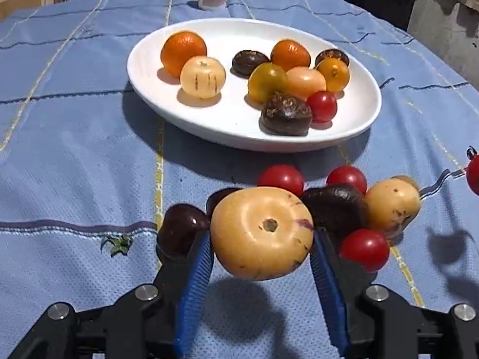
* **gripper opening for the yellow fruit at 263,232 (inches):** 1.6
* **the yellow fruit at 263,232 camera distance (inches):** 4.2
